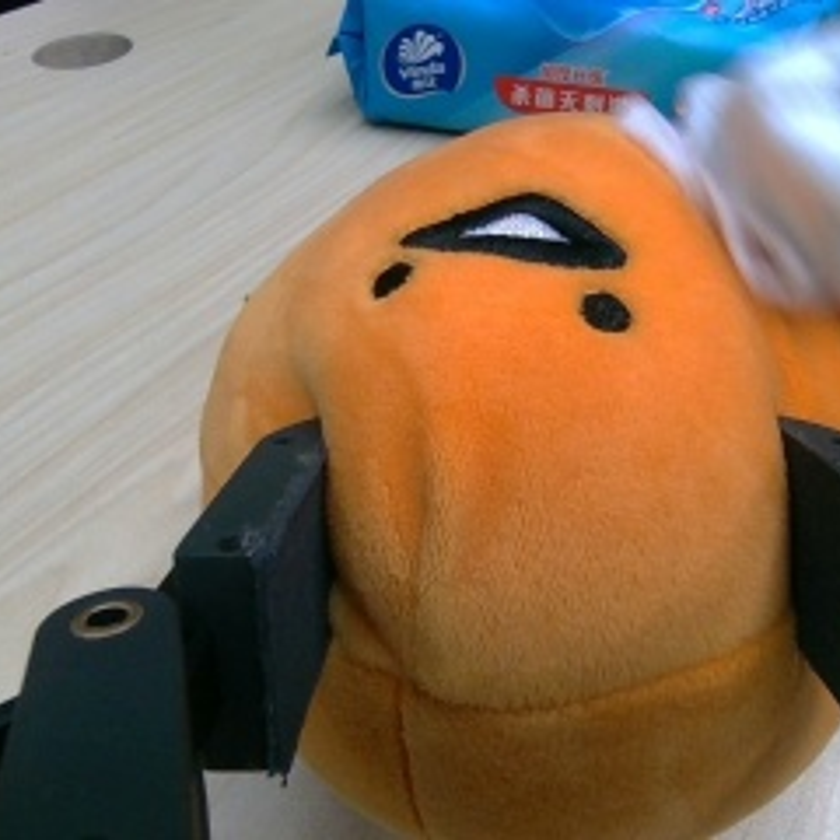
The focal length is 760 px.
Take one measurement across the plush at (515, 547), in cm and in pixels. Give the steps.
Real size ≈ 7.9 cm
Edges: (329, 784), (737, 268)
Size in the image = √((737 - 329)² + (784 - 268)²) = 658 px
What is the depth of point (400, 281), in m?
0.094
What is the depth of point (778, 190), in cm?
10.5
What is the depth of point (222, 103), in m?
0.351
